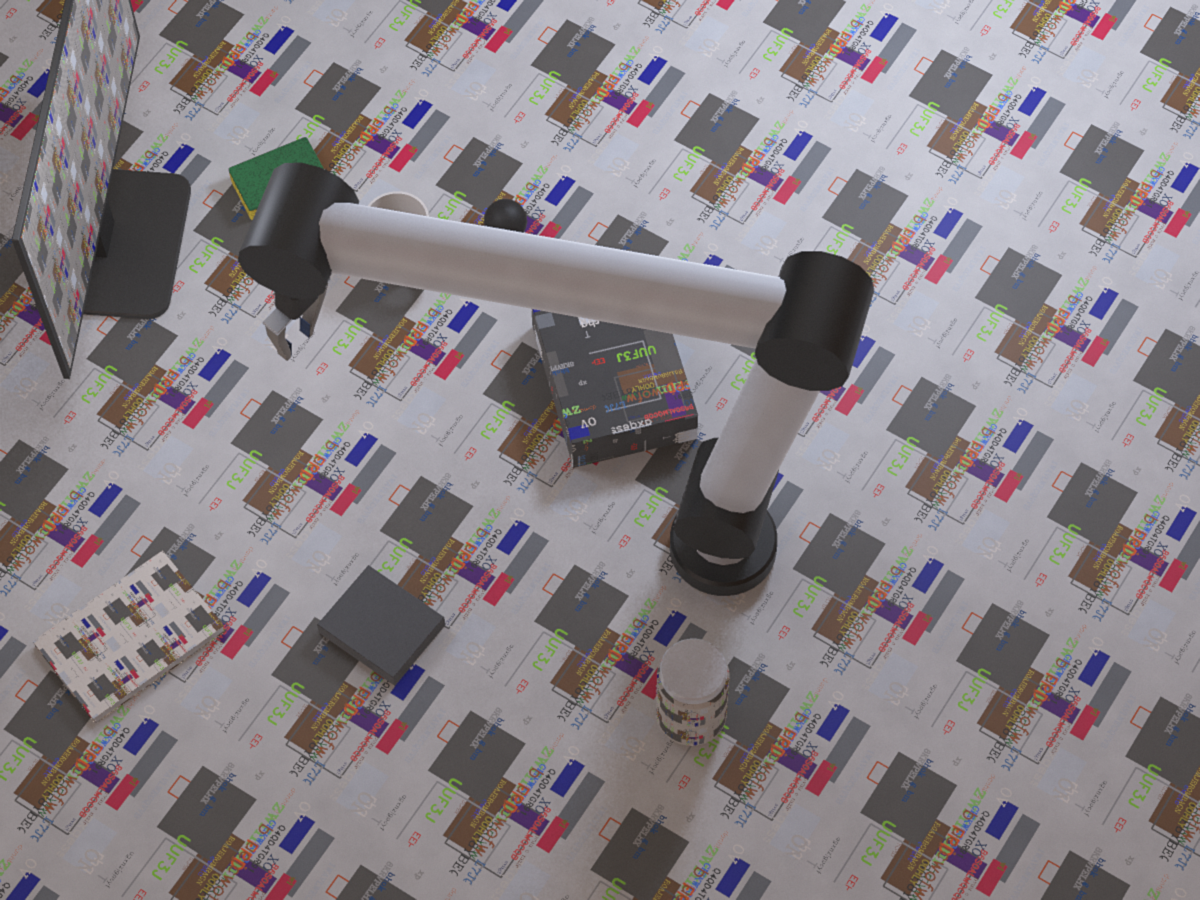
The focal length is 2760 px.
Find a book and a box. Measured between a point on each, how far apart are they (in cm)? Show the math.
Book: pixel (129, 636), depth ≈ 331.6 cm
Box: pixel (381, 625), depth ≈ 330.9 cm
Difference in the image plane ≈ 30.3 cm
Depth difference = 331.6 − 330.9 = 0.7 cm
Straight-line distance = √(difference in the image plane² + depth difference²) = √(30.3² + 0.7²) = 30.3 cm
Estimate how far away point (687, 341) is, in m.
3.517
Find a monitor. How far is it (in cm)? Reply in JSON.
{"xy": [88, 204], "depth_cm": 341.2}
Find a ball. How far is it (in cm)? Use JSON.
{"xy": [506, 216], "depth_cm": 354.3}
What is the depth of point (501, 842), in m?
3.207
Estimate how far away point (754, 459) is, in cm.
306.9
